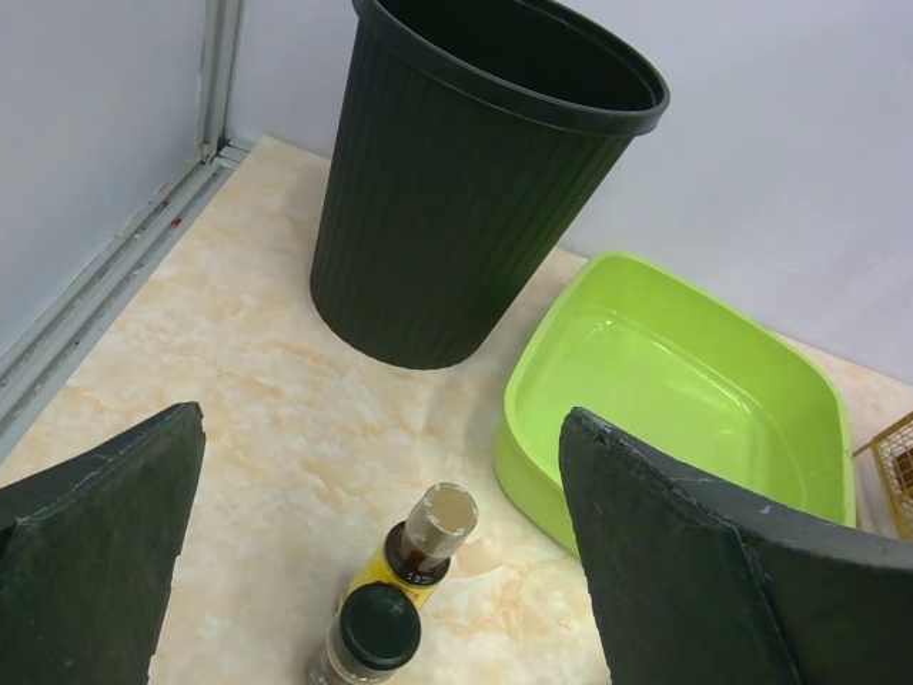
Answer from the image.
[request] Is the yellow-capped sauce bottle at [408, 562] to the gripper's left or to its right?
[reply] Should be right.
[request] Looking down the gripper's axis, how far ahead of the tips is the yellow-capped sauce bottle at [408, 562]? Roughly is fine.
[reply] The yellow-capped sauce bottle at [408, 562] is 0.03 meters ahead.
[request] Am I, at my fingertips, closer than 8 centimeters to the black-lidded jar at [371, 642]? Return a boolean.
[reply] false
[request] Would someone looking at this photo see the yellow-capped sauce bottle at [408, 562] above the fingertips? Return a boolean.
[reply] False.
